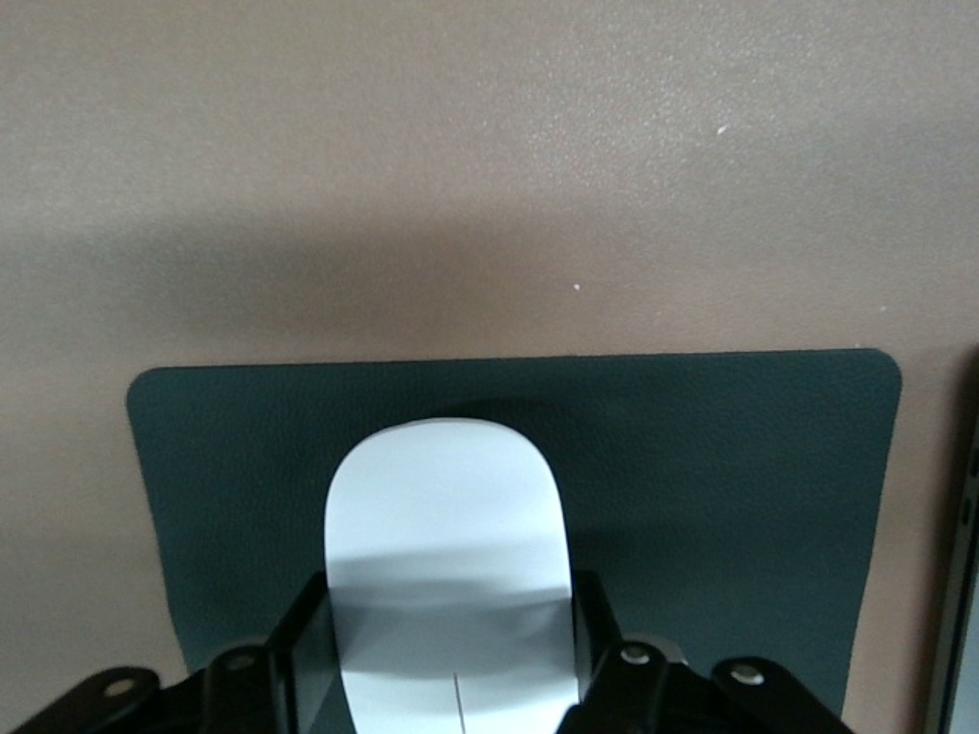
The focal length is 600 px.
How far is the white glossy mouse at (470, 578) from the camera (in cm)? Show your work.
True size ≈ 6.0 cm
Edge pixels: (329, 594), (570, 567)
Size in pixels = sqrt((570 - 329)^2 + (594 - 567)^2) = 243 px
Depth = focal length * true size / size in pixels = 600 * 6.0 / 243 = 14.8 cm
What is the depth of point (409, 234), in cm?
15.1
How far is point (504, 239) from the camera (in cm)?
15.1
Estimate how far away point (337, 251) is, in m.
0.152
